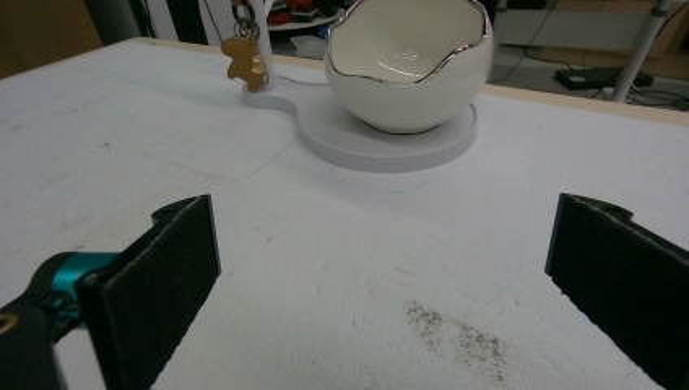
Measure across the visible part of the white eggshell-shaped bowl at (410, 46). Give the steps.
Physical size: about 12.3 cm
Opposite edges: (325, 66), (489, 66)
Apparent size = 489 - 325 = 164 px
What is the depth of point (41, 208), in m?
0.265
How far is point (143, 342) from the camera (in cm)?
6.1
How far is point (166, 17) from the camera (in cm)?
149.0
